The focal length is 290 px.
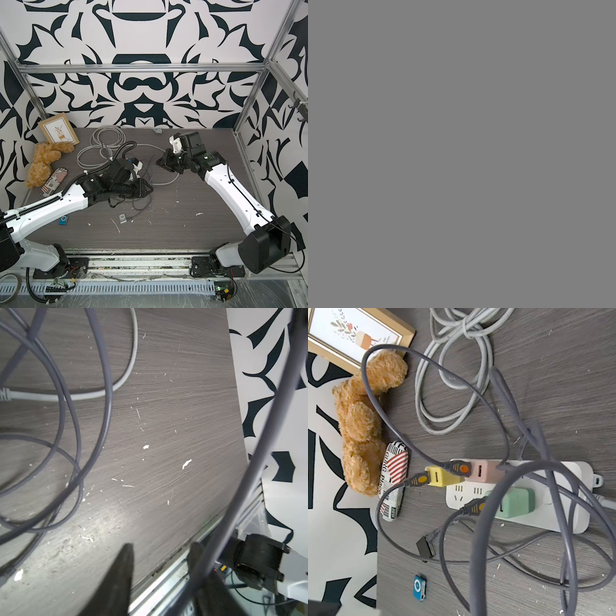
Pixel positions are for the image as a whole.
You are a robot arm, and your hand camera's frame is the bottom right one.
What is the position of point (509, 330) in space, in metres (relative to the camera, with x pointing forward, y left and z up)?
(0.427, -0.068, 0.166)

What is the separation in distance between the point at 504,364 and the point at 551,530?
8.87 inches

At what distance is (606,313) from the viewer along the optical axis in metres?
0.320

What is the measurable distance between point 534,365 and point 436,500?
274 mm

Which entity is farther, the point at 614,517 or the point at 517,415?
the point at 517,415

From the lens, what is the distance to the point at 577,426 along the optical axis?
1.093 feet

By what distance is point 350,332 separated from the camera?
2.016 feet

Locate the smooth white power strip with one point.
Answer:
[570,503]

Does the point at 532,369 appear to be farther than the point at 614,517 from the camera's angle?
Yes

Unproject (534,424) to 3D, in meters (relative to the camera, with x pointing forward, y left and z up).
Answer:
(0.379, -0.094, 0.043)

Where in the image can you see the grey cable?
(475, 562)

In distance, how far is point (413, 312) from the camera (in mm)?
627

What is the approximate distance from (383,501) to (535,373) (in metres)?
0.400

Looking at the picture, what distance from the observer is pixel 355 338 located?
621mm

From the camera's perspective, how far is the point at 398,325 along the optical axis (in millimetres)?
600

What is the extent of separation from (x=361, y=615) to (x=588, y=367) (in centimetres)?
31.5

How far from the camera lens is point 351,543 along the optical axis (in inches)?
29.41

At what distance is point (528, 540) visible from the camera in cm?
36.9

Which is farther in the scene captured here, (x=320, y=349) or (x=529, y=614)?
(x=320, y=349)
